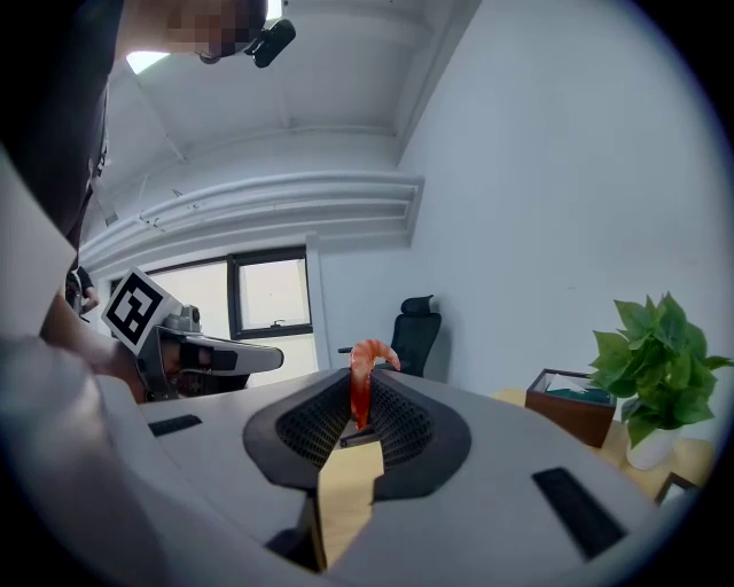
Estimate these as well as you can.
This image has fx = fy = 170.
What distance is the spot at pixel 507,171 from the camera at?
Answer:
0.6 meters
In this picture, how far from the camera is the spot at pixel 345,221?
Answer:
1.7 meters
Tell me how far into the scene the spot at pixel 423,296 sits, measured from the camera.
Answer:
1.6 meters
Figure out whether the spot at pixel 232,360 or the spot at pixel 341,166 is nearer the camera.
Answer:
The spot at pixel 232,360
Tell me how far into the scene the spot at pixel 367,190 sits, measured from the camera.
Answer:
1.4 meters
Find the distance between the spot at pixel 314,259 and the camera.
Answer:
1.6 meters
